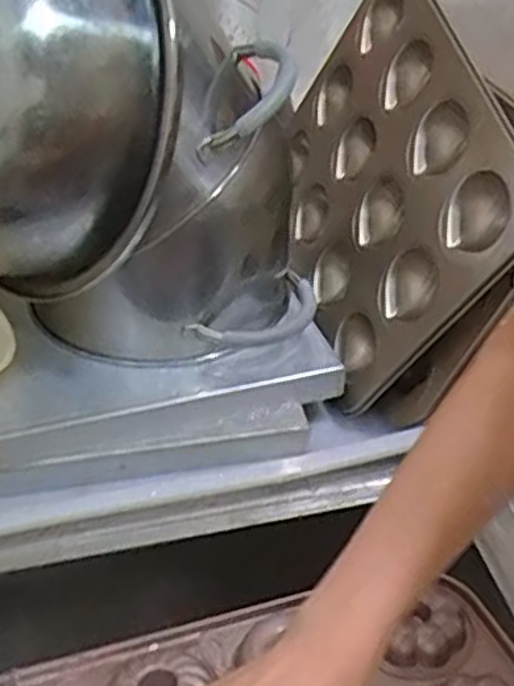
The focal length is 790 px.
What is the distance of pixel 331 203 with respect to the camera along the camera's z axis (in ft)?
2.452

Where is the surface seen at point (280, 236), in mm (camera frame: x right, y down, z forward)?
(20, -89, 670)

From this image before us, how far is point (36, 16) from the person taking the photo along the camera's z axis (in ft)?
1.596

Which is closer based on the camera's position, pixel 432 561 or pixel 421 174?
pixel 432 561

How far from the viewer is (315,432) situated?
65.6cm

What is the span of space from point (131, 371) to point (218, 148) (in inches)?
7.48

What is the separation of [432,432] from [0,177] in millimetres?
308

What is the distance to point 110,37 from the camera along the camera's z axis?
0.487 metres

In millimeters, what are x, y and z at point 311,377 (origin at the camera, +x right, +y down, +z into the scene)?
(45, 29, 644)

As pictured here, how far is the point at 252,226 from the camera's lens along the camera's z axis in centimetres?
63.0

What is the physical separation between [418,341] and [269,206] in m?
0.161

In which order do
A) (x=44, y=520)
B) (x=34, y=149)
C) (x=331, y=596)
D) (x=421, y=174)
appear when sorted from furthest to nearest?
(x=421, y=174), (x=44, y=520), (x=34, y=149), (x=331, y=596)

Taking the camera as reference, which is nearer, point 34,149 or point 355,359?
point 34,149

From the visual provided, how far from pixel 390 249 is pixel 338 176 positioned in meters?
0.131

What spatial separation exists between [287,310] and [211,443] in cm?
16.0

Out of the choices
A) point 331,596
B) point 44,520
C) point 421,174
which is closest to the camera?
point 331,596

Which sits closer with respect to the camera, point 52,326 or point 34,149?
point 34,149

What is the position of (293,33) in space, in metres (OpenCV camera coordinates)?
(0.049, -0.413, 1.072)

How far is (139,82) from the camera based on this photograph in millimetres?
504

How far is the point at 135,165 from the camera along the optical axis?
0.527m

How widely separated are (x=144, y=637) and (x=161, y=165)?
0.305 meters

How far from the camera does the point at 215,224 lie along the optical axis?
594 mm

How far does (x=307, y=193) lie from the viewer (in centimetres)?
77.3
